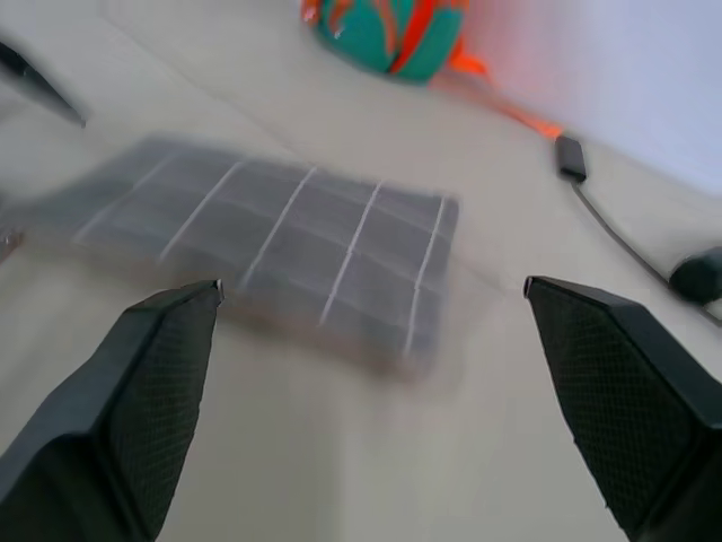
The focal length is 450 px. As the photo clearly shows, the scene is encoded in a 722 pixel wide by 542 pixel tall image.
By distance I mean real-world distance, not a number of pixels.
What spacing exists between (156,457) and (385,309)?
16.5 cm

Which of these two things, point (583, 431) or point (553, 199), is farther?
point (553, 199)

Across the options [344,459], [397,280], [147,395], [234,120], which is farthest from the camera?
[234,120]

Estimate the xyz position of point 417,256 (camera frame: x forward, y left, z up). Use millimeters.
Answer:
(261, -36, 9)

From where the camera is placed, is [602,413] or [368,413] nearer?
[602,413]

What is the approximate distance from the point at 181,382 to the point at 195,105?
0.364 meters

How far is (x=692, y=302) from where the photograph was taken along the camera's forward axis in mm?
315

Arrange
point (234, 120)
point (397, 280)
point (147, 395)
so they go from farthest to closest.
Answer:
point (234, 120) > point (397, 280) > point (147, 395)

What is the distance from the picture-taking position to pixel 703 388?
5.9 cm

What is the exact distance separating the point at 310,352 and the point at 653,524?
0.507 feet

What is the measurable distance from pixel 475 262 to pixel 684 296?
163 mm

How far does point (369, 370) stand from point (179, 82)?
358 mm

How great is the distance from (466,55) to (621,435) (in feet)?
2.206

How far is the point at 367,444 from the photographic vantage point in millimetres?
179

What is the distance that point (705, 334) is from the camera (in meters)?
0.285

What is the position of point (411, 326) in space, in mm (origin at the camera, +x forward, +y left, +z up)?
(225, -28, -28)

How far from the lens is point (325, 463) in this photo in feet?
0.555

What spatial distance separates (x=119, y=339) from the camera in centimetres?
6.8

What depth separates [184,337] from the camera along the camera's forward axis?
0.081m

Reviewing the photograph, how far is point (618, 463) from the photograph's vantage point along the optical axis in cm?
6.9

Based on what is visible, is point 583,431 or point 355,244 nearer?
point 583,431

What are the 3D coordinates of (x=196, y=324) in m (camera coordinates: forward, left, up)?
(0.089, 0.032, -0.011)

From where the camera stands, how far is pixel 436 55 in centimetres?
55.8
